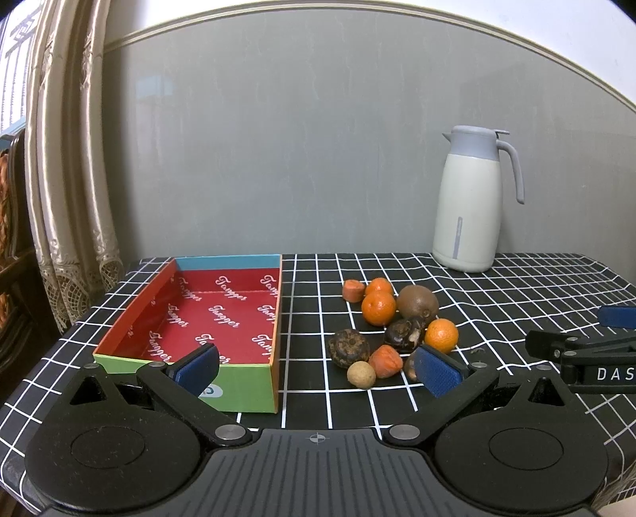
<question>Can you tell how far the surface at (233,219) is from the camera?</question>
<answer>611 millimetres</answer>
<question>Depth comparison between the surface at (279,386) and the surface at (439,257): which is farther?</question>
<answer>the surface at (439,257)</answer>
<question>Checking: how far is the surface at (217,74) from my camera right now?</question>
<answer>487 millimetres</answer>
